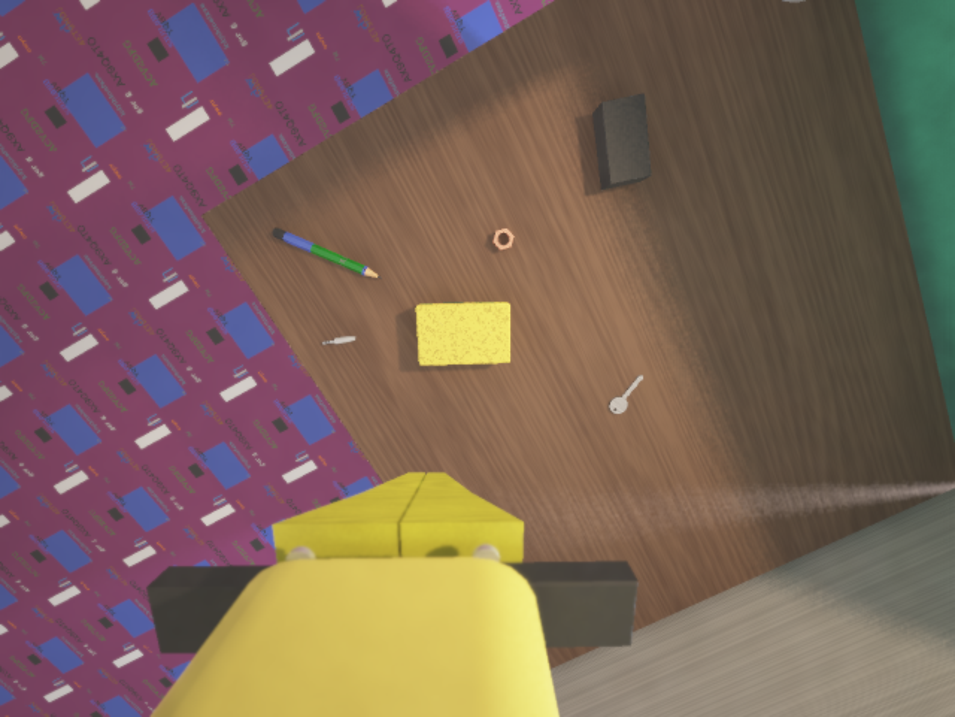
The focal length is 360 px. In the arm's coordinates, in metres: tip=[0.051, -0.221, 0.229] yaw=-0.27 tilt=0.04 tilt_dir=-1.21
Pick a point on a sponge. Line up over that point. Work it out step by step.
Sponge: at (463, 333)
Spot straight below the gripper: (452, 338)
Gap right in the image: about 0.011 m
Gap up in the image: about 0.005 m
Image right, in the arm's axes = (cos(yaw), sin(yaw)) = (cos(-0.27), sin(-0.27)) = (0.964, -0.267)
Image up, in the arm's axes = (-sin(yaw), cos(yaw)) = (0.267, 0.964)
Move = gap right * image right + gap up * image up = 0.011 * (0.964, -0.267) + 0.005 * (0.267, 0.964) = (0.012, 0.002) m
Target = tip + move = (0.051, -0.221) + (0.012, 0.002) = (0.063, -0.219) m
Length of the move = sqrt(0.012^2 + 0.002^2) = 0.012 m
Lined up before moving (within 0.02 m)? 0.012 < 0.02, so yes
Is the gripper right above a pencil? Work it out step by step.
Pencil: at (323, 253)
Spot straight below the gripper: (452, 338)
Gap right in the image: about -0.133 m
Gap up in the image: about 0.086 m
Image right, in the arm's axes = (cos(yaw), sin(yaw)) = (cos(-0.27), sin(-0.27)) = (0.964, -0.267)
Image up, in the arm's axes = (-sin(yaw), cos(yaw)) = (0.267, 0.964)
Move = gap right * image right + gap up * image up = -0.133 * (0.964, -0.267) + 0.086 * (0.267, 0.964) = (-0.105, 0.118) m
Target = tip + move = (0.051, -0.221) + (-0.105, 0.118) = (-0.054, -0.103) m
Length of the move = sqrt((-0.105)^2 + 0.118^2) = 0.158 m
Lined up (within 0.02 m)? 0.158 >= 0.02, so no
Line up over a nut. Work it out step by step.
Nut: at (509, 236)
Spot straight below the gripper: (452, 338)
Gap right in the image: about 0.060 m
Gap up in the image: about 0.103 m
Image right, in the arm's axes = (cos(yaw), sin(yaw)) = (cos(-0.27), sin(-0.27)) = (0.964, -0.267)
Image up, in the arm's axes = (-sin(yaw), cos(yaw)) = (0.267, 0.964)
Move = gap right * image right + gap up * image up = 0.060 * (0.964, -0.267) + 0.103 * (0.267, 0.964) = (0.085, 0.083) m
Target = tip + move = (0.051, -0.221) + (0.085, 0.083) = (0.136, -0.138) m
Length of the move = sqrt(0.085^2 + 0.083^2) = 0.119 m
Lined up before moving (within 0.02 m)? 0.119 >= 0.02, so no
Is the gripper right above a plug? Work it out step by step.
Plug: at (340, 339)
Spot straight below the gripper: (452, 338)
Gap right in the image: about -0.123 m
Gap up in the image: about -0.005 m
Image right, in the arm's axes = (cos(yaw), sin(yaw)) = (cos(-0.27), sin(-0.27)) = (0.964, -0.267)
Image up, in the arm's axes = (-sin(yaw), cos(yaw)) = (0.267, 0.964)
Move = gap right * image right + gap up * image up = -0.123 * (0.964, -0.267) + (-0.005) * (0.267, 0.964) = (-0.120, 0.028) m
Target = tip + move = (0.051, -0.221) + (-0.120, 0.028) = (-0.069, -0.193) m
Length of the move = sqrt((-0.120)^2 + 0.028^2) = 0.123 m
Lined up (within 0.02 m)? 0.123 >= 0.02, so no
